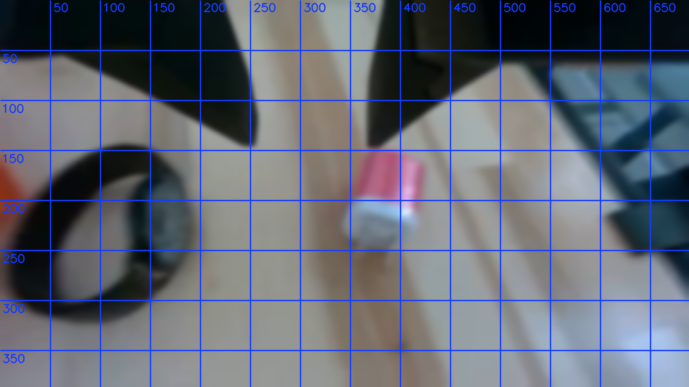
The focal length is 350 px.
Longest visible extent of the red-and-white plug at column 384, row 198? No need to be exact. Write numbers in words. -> four centimetres
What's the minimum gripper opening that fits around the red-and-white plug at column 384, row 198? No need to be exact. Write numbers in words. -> three centimetres
